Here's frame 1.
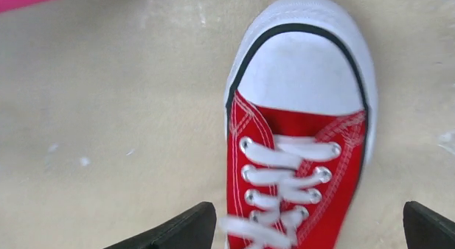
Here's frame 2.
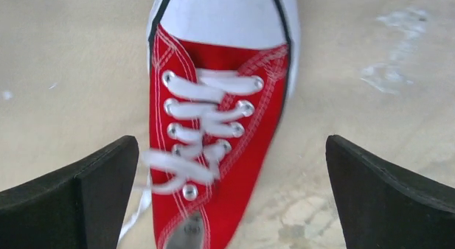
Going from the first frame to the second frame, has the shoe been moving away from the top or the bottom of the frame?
the bottom

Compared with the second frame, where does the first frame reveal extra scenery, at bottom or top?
top

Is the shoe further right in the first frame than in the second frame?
yes

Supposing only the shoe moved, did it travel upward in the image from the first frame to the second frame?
yes

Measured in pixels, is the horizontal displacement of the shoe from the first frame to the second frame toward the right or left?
left

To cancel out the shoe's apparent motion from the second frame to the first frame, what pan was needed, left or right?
right

